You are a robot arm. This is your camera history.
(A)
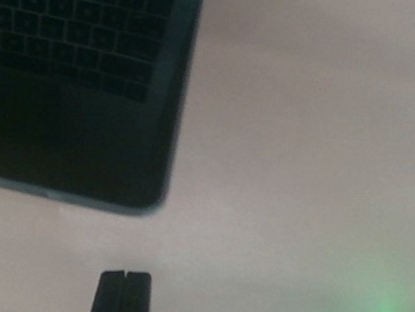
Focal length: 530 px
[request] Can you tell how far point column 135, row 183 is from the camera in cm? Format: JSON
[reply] {"answer_cm": 16.0}
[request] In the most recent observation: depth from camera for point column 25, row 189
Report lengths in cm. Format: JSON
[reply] {"answer_cm": 15.1}
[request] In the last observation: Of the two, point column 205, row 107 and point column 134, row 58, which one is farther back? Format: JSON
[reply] {"answer": "point column 205, row 107"}
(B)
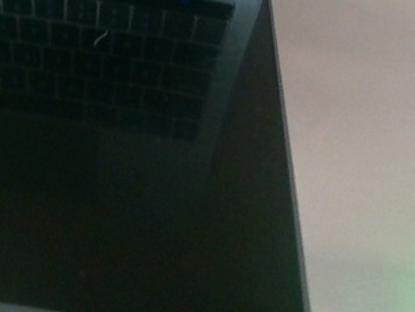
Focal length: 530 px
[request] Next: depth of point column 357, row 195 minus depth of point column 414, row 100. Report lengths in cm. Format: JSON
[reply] {"answer_cm": 6.5}
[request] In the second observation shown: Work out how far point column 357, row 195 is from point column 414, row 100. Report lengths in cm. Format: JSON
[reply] {"answer_cm": 9.3}
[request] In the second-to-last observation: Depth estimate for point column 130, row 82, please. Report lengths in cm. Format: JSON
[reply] {"answer_cm": 19.9}
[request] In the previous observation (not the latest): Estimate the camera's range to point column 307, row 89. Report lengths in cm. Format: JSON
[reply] {"answer_cm": 37.3}
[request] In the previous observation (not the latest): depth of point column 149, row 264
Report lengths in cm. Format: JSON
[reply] {"answer_cm": 51.7}
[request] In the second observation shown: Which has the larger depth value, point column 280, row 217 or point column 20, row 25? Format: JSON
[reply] {"answer": "point column 20, row 25"}
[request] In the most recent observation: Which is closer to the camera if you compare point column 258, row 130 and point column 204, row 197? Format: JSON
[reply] {"answer": "point column 204, row 197"}
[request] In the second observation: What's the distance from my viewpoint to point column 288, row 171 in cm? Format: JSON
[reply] {"answer_cm": 17.0}
